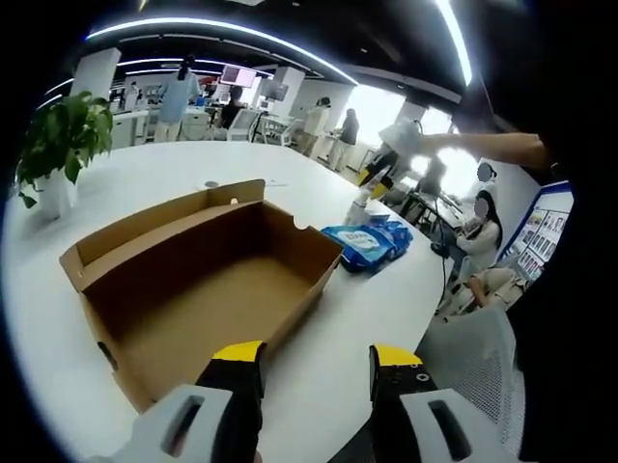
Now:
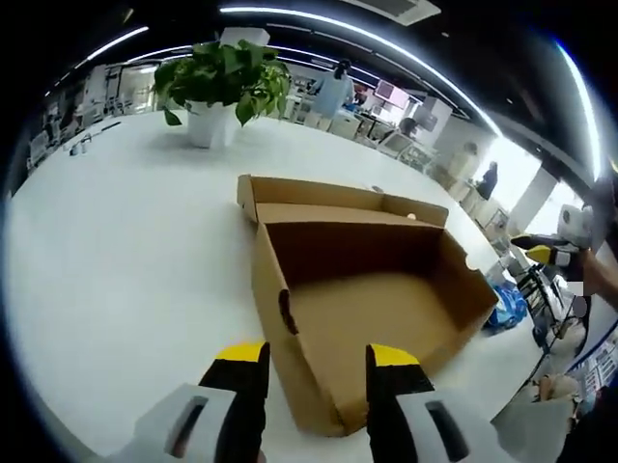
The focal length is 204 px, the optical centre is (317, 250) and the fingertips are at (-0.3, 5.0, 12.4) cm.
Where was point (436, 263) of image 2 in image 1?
[270, 236]
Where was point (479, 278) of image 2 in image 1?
[311, 233]
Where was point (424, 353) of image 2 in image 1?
[272, 331]
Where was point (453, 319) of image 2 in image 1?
[306, 283]
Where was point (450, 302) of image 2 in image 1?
[296, 267]
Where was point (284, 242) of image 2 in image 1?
[110, 291]
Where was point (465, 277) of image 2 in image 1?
[298, 238]
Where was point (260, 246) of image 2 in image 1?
[86, 310]
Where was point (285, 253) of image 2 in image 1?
[112, 301]
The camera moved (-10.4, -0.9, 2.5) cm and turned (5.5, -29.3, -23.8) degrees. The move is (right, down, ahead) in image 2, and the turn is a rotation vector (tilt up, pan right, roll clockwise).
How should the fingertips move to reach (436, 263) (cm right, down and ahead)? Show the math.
Match in image 1: (270, 236)
Lens distortion: too large to triangulate
Estimated depth ~ 29.9 cm
Right of the camera ~ 20.0 cm
Down from the camera ~ 2.3 cm
From the fingertips = (right, down, depth) - fingertips = (20.0, 2.3, 29.9) - (-0.3, 5.0, 12.4) = (20.3, -2.7, 17.5) cm
Is that point where the fingertips would close? no
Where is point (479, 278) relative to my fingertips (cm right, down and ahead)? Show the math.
Match in image 1: (311, 233)
Lens distortion: too large to triangulate
Estimated depth ~ 23.2 cm
Right of the camera ~ 24.3 cm
Down from the camera ~ 4.2 cm
From the fingertips = (right, down, depth) - fingertips = (24.3, 4.2, 23.2) - (-0.3, 5.0, 12.4) = (24.6, -0.8, 10.8) cm
Is that point where the fingertips would close? no
